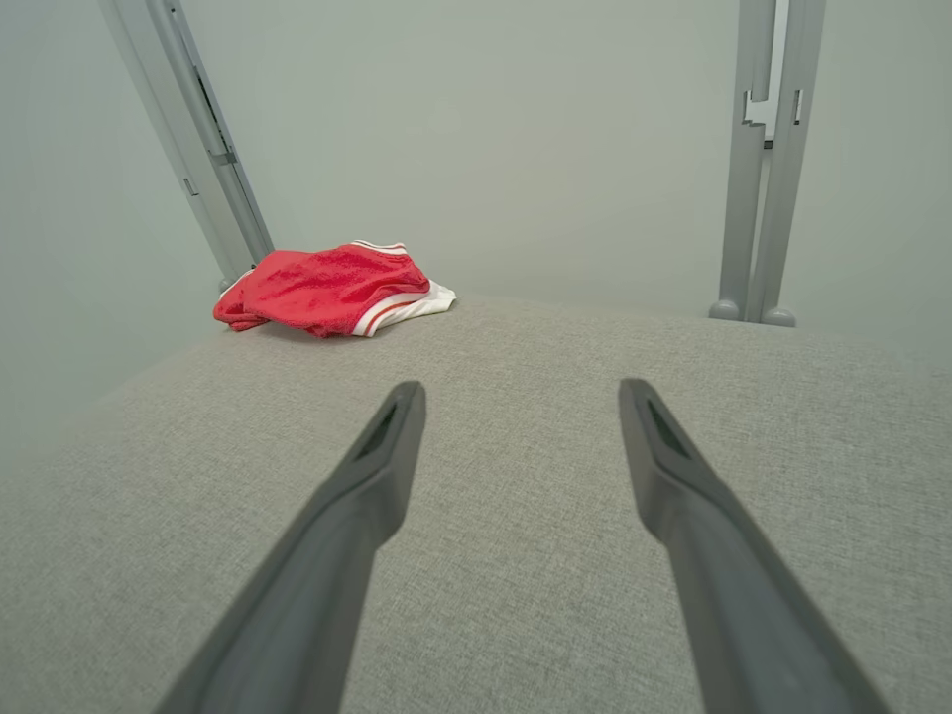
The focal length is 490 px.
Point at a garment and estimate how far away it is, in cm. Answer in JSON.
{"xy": [331, 288], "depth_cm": 49.5}
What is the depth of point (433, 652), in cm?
20.0
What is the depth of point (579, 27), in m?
0.600
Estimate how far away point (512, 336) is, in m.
0.415
